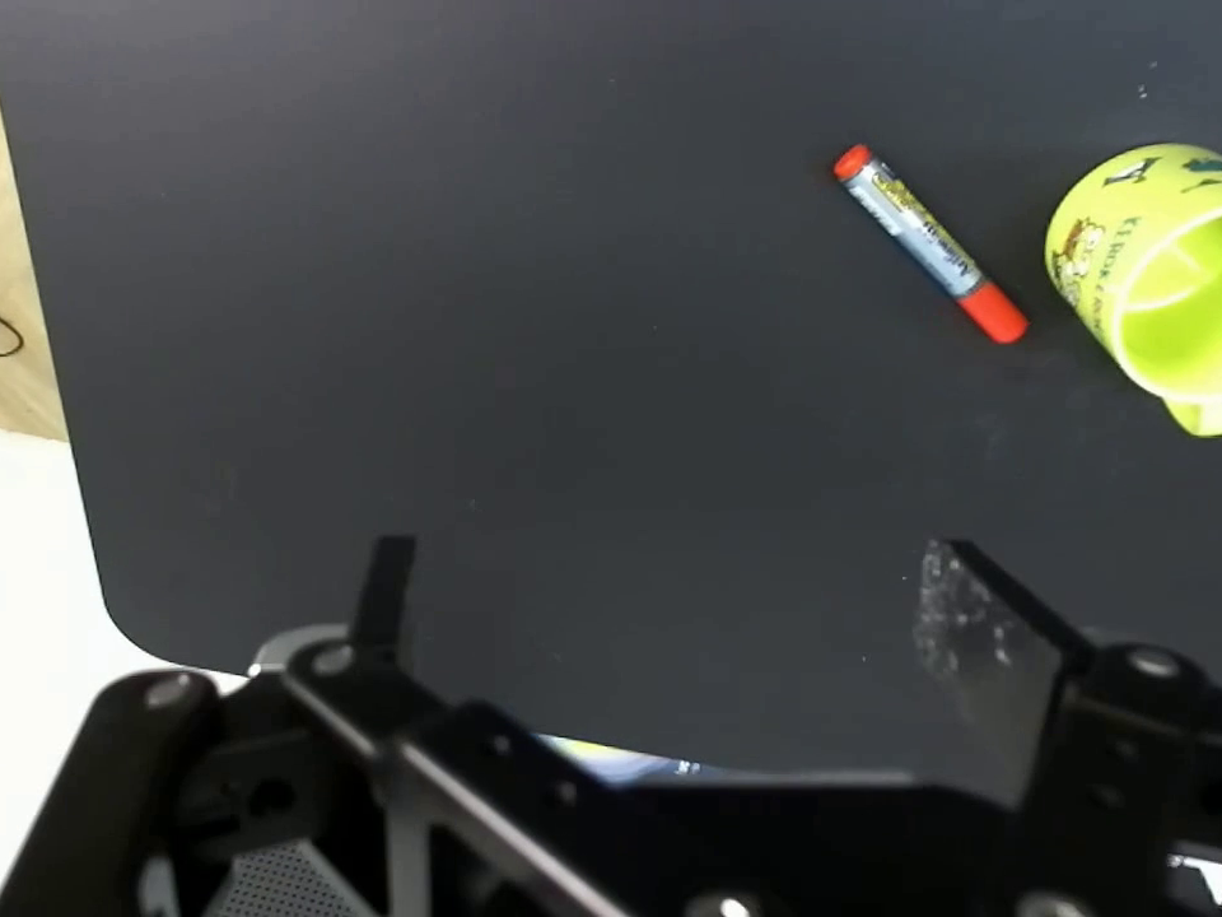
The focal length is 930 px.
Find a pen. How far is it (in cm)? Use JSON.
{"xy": [866, 173], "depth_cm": 44.6}
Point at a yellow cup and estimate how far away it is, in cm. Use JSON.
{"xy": [1183, 316], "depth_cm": 44.1}
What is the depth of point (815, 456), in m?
0.548
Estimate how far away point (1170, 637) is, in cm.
56.4
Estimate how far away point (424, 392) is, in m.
0.577
